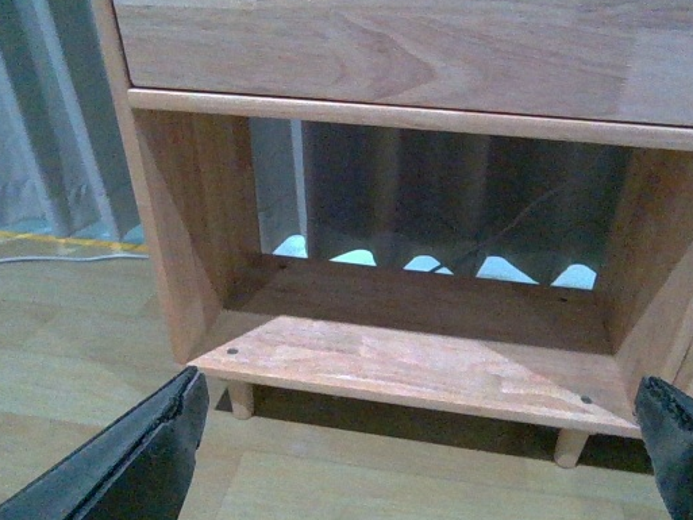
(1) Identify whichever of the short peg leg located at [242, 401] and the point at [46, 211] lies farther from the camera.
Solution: The point at [46, 211]
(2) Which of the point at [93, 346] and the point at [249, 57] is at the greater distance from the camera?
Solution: The point at [93, 346]
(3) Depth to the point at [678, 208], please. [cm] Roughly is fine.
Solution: Around 51 centimeters
